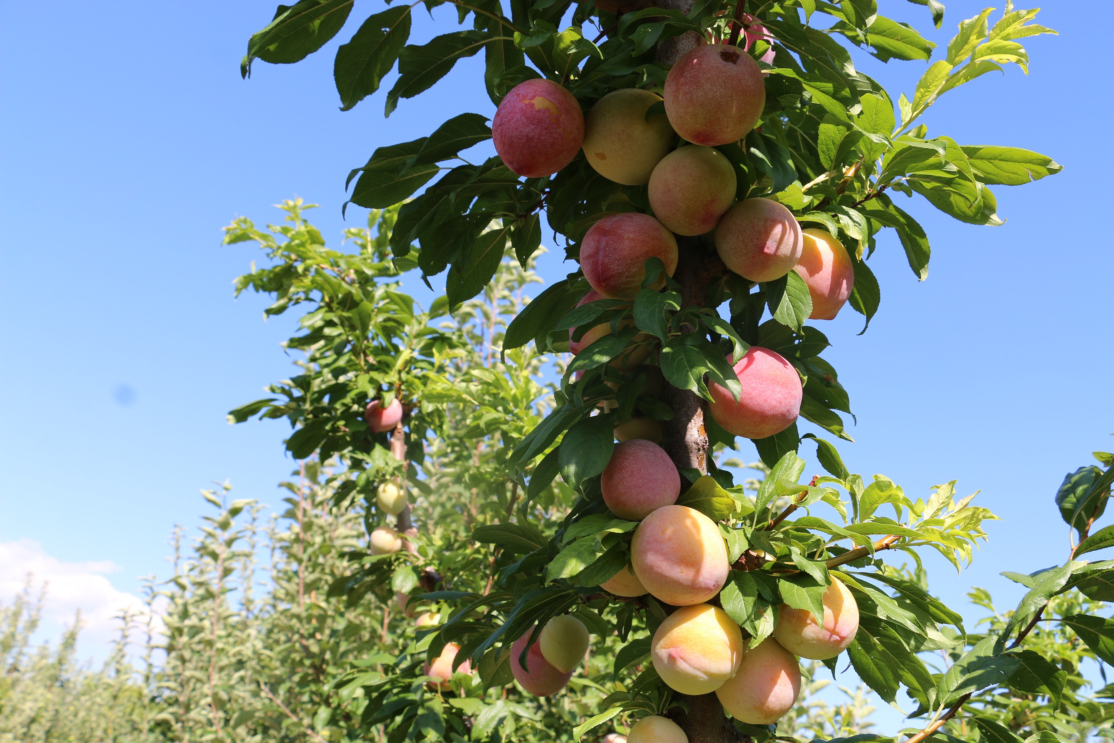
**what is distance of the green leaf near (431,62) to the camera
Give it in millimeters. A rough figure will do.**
About 511mm.

